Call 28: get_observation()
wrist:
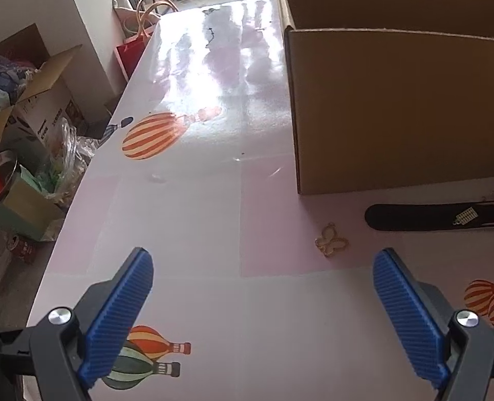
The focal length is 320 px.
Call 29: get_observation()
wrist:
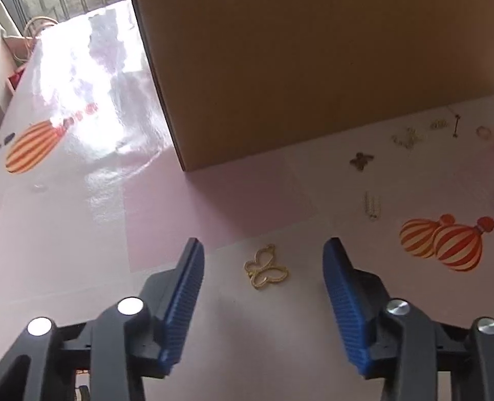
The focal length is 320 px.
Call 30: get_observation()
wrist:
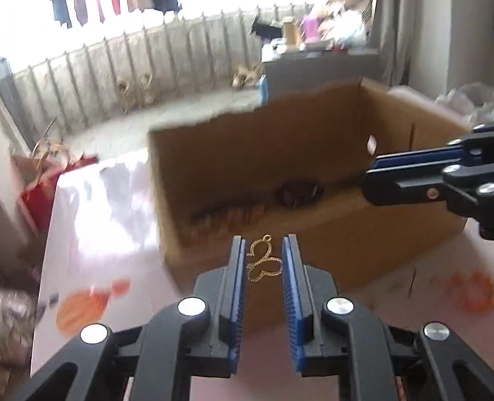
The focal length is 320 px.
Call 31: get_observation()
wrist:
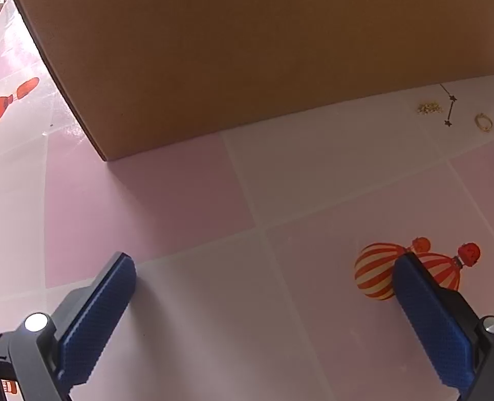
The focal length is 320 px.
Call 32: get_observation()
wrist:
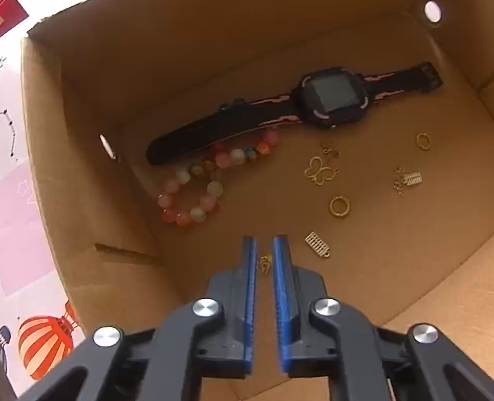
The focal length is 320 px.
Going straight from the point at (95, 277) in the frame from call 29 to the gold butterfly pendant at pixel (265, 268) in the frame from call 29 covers 0.080 metres.
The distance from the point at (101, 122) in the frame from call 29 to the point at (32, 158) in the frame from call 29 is 0.060 metres.
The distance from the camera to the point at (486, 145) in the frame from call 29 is 0.164 metres.
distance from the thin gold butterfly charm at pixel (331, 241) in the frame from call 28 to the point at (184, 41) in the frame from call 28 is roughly 0.317 metres
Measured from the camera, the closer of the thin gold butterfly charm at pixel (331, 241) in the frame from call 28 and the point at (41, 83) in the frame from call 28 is the thin gold butterfly charm at pixel (331, 241) in the frame from call 28.
